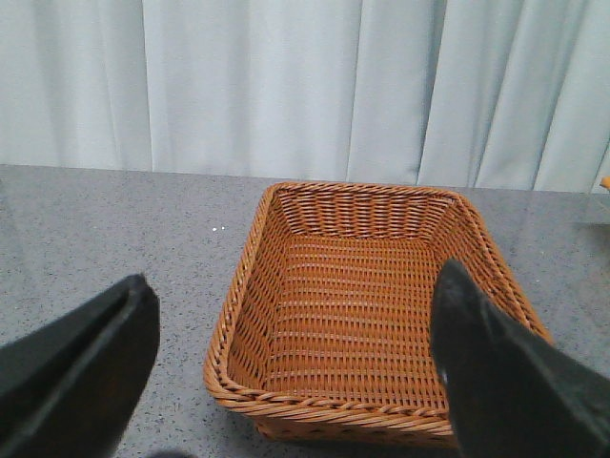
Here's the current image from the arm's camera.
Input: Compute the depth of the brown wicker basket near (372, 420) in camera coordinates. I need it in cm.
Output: 27.2
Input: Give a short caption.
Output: Empty woven basket on a grey speckled surface
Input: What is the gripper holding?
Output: The gripper doesn't appear to be holding anything.
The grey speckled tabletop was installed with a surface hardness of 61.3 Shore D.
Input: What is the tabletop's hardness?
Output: 61.3 Shore D
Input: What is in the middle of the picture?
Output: It is an empty brown woven basket.
